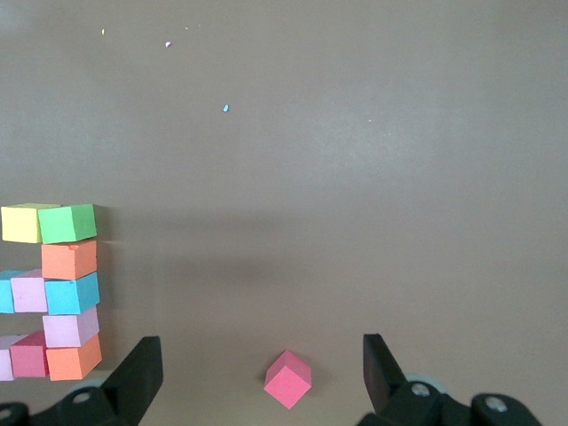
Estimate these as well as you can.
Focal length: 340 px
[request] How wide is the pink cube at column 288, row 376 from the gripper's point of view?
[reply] Approx. 2.9 in
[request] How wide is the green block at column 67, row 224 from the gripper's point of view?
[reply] Approx. 2.3 in
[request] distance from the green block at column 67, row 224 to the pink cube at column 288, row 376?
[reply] Approx. 18.0 in
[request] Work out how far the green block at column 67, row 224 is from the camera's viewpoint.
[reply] Approx. 22.6 in
